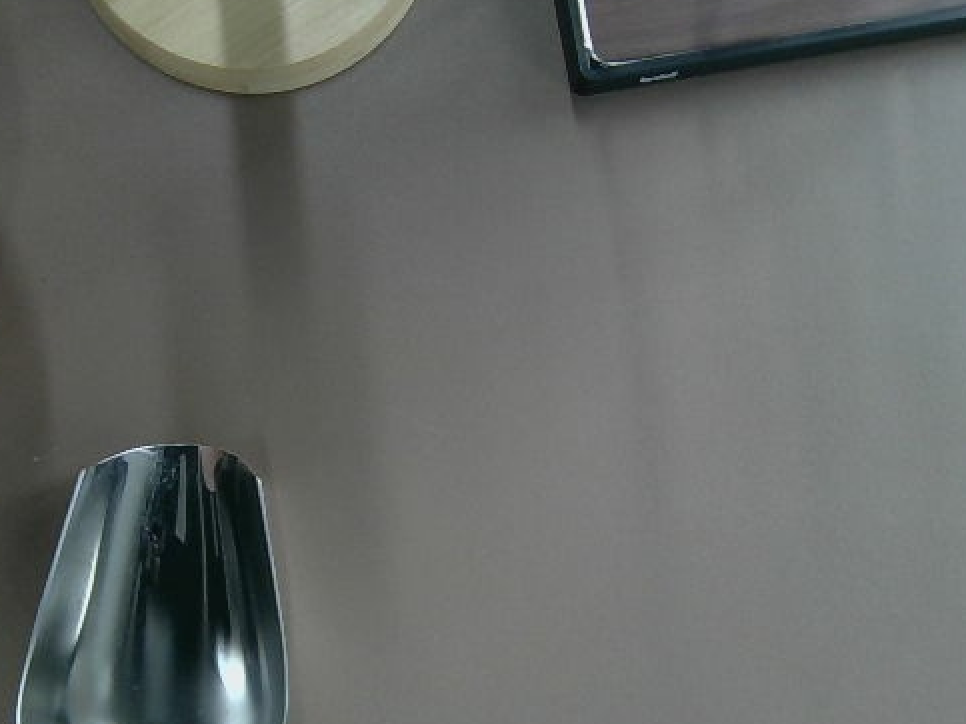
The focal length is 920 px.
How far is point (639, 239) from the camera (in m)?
0.392
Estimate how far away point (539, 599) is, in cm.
38.8
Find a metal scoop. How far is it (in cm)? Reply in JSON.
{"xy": [153, 675], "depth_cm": 34.9}
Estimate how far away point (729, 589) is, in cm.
39.1
